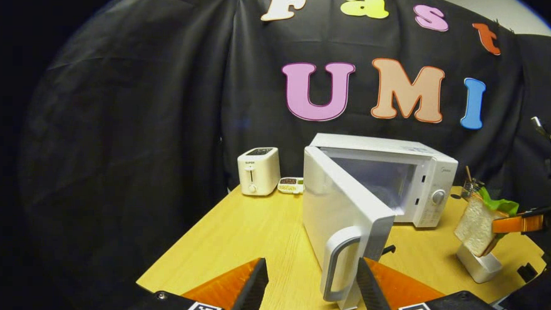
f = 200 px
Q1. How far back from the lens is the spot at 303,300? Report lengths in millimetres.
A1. 246

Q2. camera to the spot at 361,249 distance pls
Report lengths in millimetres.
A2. 166

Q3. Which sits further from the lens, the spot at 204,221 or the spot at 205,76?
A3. spot at 205,76

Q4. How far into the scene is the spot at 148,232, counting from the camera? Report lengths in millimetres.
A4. 547

